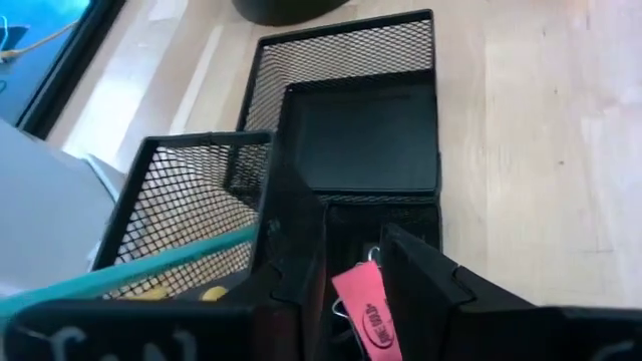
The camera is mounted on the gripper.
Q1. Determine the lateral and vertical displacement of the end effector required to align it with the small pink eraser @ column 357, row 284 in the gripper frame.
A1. 0.4cm to the right, then 2.8cm down

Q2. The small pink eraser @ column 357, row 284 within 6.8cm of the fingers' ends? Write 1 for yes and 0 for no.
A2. 1

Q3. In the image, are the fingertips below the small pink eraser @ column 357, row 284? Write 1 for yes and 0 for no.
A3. 0

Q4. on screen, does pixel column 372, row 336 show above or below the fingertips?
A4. below

